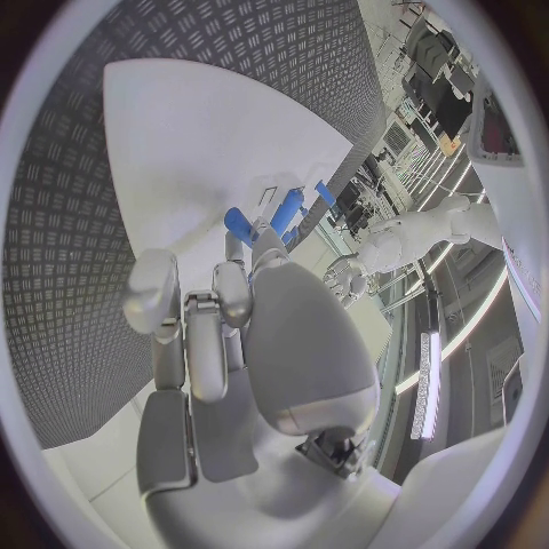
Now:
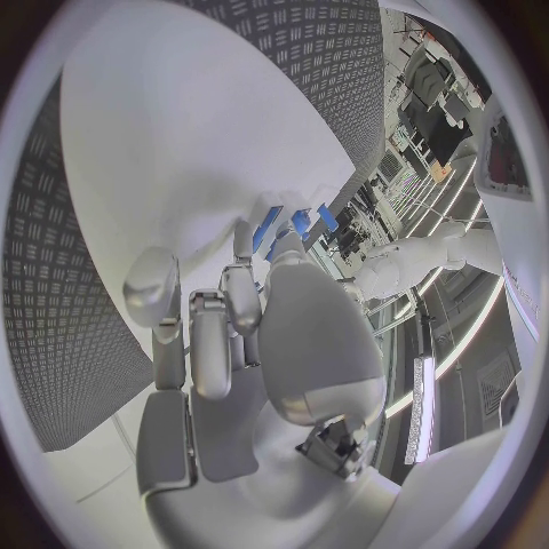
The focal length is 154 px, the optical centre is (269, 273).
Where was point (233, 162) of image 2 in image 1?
[230, 160]
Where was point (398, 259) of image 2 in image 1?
[400, 233]
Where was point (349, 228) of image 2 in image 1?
[356, 203]
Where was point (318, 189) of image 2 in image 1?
[313, 168]
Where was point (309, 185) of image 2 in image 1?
[303, 166]
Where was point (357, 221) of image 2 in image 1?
[364, 196]
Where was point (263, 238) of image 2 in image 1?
[261, 216]
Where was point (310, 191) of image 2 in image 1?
[305, 171]
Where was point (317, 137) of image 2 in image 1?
[303, 125]
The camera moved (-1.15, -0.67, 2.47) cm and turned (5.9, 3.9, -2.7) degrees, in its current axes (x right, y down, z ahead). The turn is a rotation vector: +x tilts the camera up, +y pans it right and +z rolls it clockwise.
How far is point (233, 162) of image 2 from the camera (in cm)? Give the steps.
Same point in image 1: (230, 160)
Lens distortion: too large to triangulate
Estimated depth ≈ 7.6 cm
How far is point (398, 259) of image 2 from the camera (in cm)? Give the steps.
Same point in image 1: (400, 233)
Lens distortion: too large to triangulate
Estimated depth ≈ 32.4 cm
